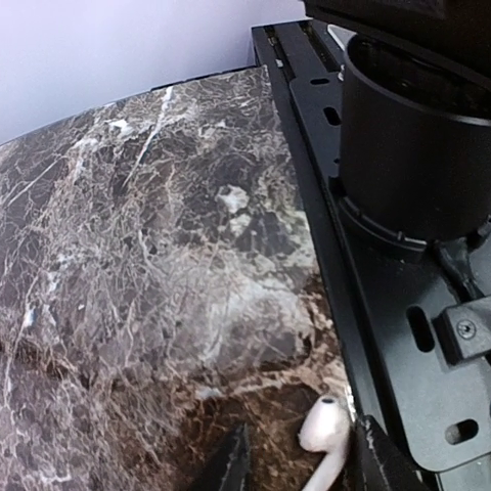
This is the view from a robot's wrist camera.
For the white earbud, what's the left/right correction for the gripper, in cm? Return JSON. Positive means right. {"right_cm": 0.6}
